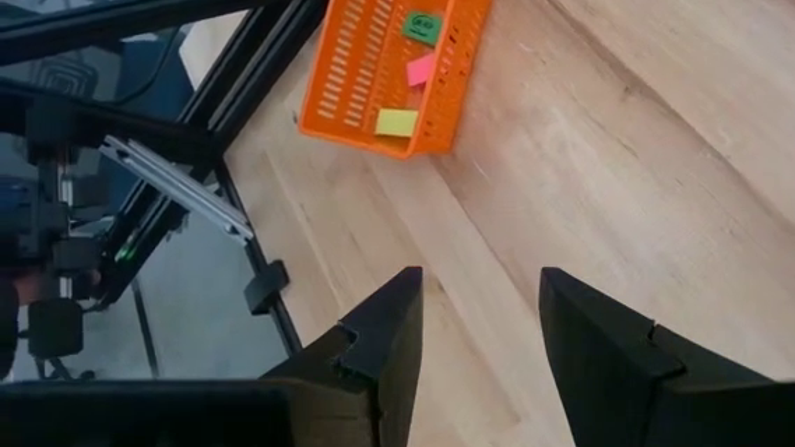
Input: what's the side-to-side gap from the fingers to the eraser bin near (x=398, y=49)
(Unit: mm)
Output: left: 47 mm
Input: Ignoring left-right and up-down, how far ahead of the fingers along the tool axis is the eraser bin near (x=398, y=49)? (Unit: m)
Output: approximately 0.292 m
